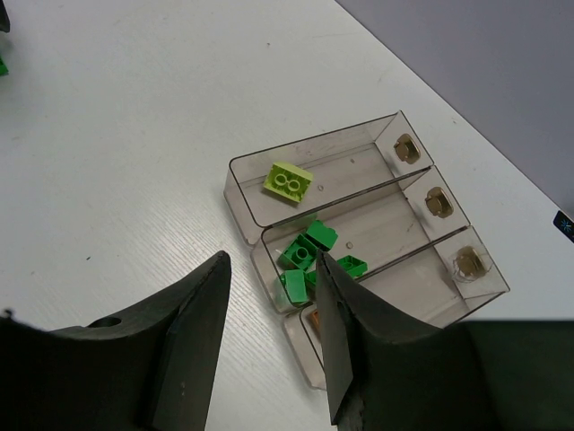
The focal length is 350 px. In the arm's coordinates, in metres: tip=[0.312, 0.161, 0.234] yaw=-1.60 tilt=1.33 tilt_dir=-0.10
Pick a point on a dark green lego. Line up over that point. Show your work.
Dark green lego: at (324, 237)
Where the gripper would land: (219, 328)
Error right in the picture ≈ 0.096 m
Error up in the picture ≈ 0.092 m
Picture right, in the arm's axes = (cos(yaw), sin(yaw)) = (cos(-1.60), sin(-1.60)) = (-0.029, -1.000)
Picture up, in the arm's axes = (-sin(yaw), cos(yaw)) = (1.000, -0.029)
Move = error right × picture right + error up × picture up = 0.096 × (-0.029, -1.000) + 0.092 × (1.000, -0.029) = (0.089, -0.099) m
New position = tip + move = (0.312, 0.161) + (0.089, -0.099) = (0.401, 0.062) m
Length of the move = √(0.089² + (-0.099)²) = 0.133 m
Lined up already (within 0.02 m)? 0.133 ≥ 0.02, so no
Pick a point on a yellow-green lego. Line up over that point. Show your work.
Yellow-green lego: at (288, 180)
Where the gripper would land: (219, 328)
Error right in the picture ≈ 0.059 m
Error up in the picture ≈ 0.161 m
Picture right, in the arm's axes = (cos(yaw), sin(yaw)) = (cos(-1.60), sin(-1.60)) = (-0.029, -1.000)
Picture up, in the arm's axes = (-sin(yaw), cos(yaw)) = (1.000, -0.029)
Move = error right × picture right + error up × picture up = 0.059 × (-0.029, -1.000) + 0.161 × (1.000, -0.029) = (0.159, -0.064) m
New position = tip + move = (0.312, 0.161) + (0.159, -0.064) = (0.471, 0.097) m
Length of the move = √(0.159² + (-0.064)²) = 0.171 m
Lined up already (within 0.02 m)? 0.171 ≥ 0.02, so no
